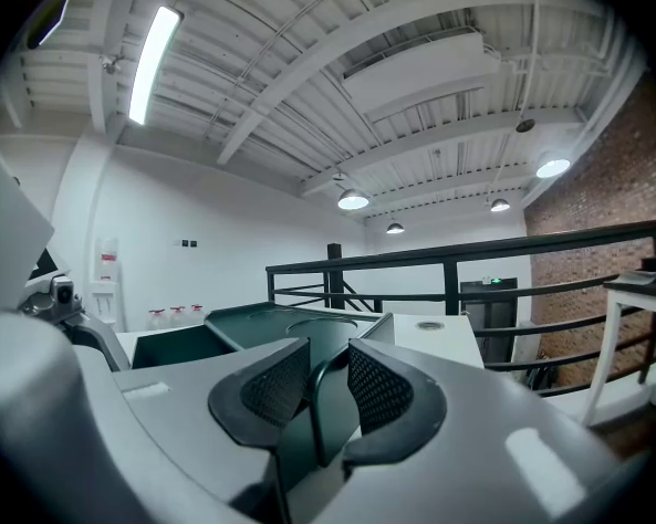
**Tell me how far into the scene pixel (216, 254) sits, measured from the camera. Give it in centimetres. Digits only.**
222.2

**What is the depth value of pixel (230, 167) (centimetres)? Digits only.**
234.5

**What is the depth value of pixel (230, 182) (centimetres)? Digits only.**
237.1

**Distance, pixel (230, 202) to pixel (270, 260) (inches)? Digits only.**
47.1

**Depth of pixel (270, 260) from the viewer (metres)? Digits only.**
2.926

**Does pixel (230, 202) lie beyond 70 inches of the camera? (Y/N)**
Y

